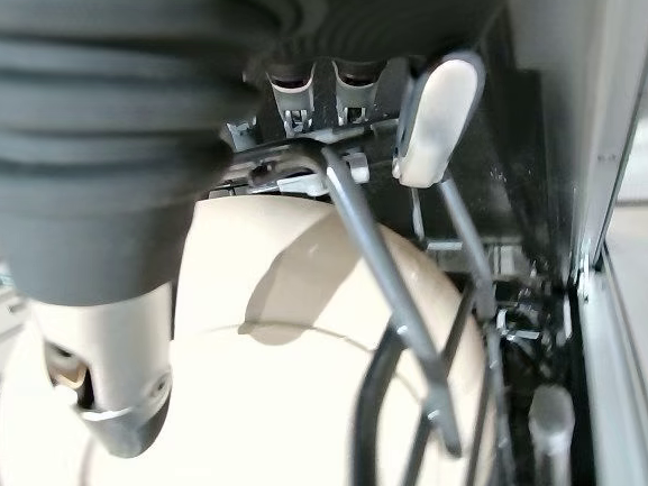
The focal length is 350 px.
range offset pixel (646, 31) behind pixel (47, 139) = 101 mm
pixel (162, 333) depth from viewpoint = 73 mm
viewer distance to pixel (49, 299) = 58 mm
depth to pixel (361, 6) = 65 mm
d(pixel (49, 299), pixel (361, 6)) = 75 mm
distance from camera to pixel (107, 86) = 44 mm
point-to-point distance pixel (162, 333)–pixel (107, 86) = 50 mm
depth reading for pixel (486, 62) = 175 mm
